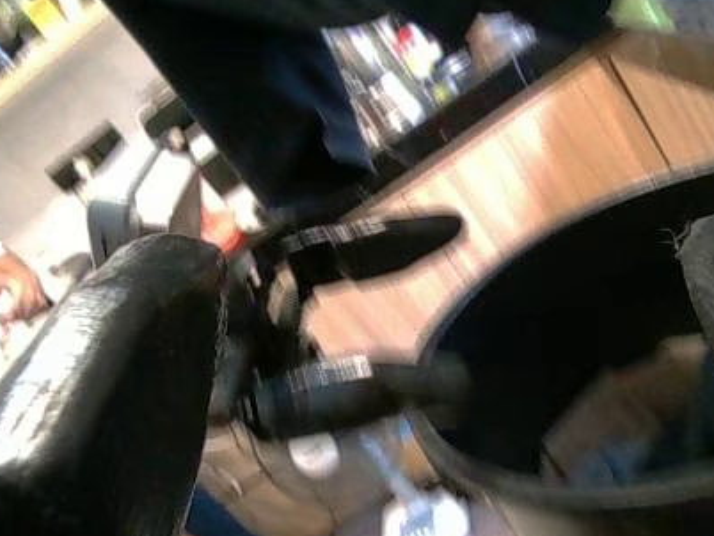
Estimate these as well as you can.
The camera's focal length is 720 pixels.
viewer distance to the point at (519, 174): 1.263 m.
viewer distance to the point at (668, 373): 0.486 m.
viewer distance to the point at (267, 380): 0.246 m.
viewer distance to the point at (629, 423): 0.478 m.
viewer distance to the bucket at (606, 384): 0.509 m.
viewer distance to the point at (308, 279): 0.302 m.
